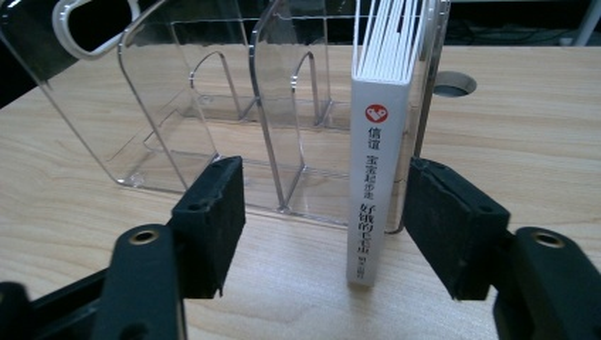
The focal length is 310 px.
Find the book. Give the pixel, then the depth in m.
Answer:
(373, 176), 0.102 m

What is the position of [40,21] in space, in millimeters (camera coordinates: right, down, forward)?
(-166, -95, 196)

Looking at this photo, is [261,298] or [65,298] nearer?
[65,298]

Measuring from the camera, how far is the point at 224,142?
0.291 metres

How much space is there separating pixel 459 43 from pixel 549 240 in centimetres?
190.8

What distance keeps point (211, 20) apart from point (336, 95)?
139 millimetres

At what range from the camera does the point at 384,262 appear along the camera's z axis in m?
0.188

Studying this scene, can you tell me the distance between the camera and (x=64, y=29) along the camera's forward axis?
20.7cm

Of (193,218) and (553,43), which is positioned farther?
(553,43)

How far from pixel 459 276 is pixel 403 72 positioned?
61 millimetres

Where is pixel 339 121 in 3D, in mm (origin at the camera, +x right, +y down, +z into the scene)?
(37, -46, 290)

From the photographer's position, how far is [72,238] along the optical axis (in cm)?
23.5

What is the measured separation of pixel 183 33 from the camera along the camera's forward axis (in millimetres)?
212

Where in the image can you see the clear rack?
(213, 121)

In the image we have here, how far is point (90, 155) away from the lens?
30.8 cm

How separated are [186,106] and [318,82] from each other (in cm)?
11.1

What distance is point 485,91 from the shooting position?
29.4 centimetres

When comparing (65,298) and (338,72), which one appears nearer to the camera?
(65,298)

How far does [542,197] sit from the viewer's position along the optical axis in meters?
0.204
